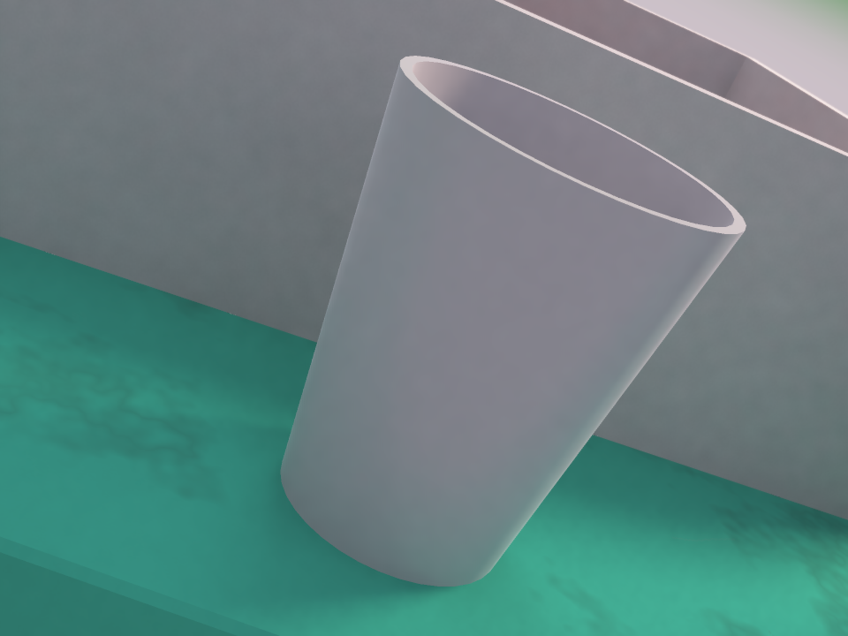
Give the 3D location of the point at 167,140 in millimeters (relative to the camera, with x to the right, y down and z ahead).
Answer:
(-75, -52, 349)

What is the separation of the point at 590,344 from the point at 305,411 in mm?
75

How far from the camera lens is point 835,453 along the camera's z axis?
43.1 cm

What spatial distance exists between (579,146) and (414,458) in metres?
0.100

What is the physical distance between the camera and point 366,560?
0.283 metres

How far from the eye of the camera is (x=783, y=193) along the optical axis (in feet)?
1.259

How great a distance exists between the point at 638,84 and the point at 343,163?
92mm

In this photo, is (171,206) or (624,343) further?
(171,206)

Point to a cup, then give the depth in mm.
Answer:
[486, 318], 250 mm

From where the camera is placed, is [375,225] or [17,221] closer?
[375,225]

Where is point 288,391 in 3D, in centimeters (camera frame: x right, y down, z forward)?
(-3.9, 2.1, 34.5)

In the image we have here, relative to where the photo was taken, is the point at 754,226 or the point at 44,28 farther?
the point at 754,226

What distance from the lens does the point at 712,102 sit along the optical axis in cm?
36.7

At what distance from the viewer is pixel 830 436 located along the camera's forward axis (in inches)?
16.83

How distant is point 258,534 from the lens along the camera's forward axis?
276mm

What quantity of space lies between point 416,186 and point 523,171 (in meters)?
0.026

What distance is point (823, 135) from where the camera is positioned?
57.0 centimetres

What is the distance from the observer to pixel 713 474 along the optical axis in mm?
428
